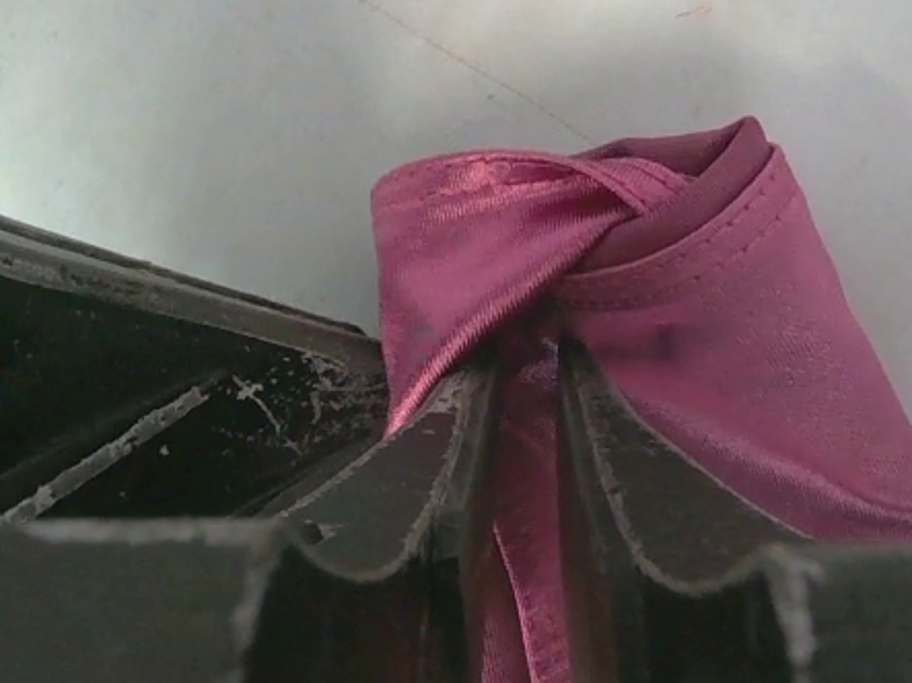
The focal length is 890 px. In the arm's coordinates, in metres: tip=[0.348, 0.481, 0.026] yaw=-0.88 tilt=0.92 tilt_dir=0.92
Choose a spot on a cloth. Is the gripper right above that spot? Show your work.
Cloth: at (639, 245)
Where the gripper would land: (543, 355)
Error right in the image ~ 0.022 m
Error up in the image ~ 0.019 m
Image right, in the arm's axes = (cos(yaw), sin(yaw)) = (cos(-0.88), sin(-0.88)) = (0.637, -0.771)
Image up, in the arm's axes = (-sin(yaw), cos(yaw)) = (0.771, 0.637)
Move = error right * image right + error up * image up = 0.022 * (0.637, -0.771) + 0.019 * (0.771, 0.637) = (0.029, -0.005) m
Target = tip + move = (0.348, 0.481) + (0.029, -0.005) = (0.377, 0.476) m
Distance to move = sqrt(0.029**2 + (-0.005)**2) = 0.029 m
Lined up (within 0.02 m)? 0.029 >= 0.02, so no
